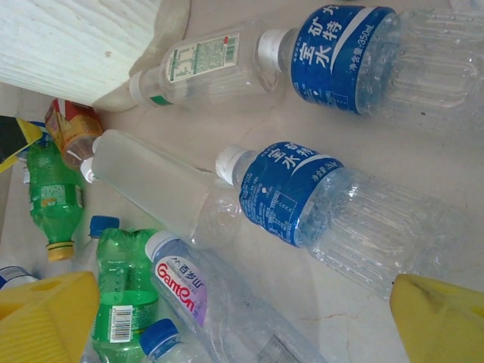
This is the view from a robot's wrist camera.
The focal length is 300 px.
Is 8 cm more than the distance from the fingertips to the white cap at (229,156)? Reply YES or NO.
NO
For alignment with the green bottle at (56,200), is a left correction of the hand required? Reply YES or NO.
YES
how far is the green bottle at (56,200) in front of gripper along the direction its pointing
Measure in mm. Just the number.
257
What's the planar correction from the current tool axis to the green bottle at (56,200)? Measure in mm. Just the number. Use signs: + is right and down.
[-242, 121]
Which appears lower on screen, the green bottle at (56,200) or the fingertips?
the fingertips
